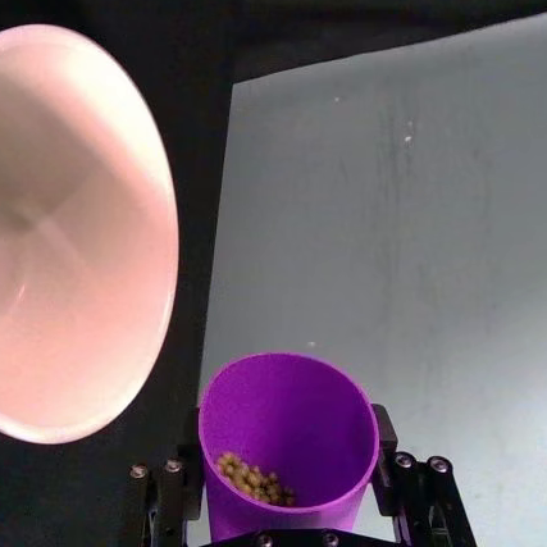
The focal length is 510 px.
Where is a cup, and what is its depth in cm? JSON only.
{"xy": [9, 229], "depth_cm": 21.7}
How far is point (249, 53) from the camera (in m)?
0.782
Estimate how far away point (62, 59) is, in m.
0.165
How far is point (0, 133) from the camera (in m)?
0.195
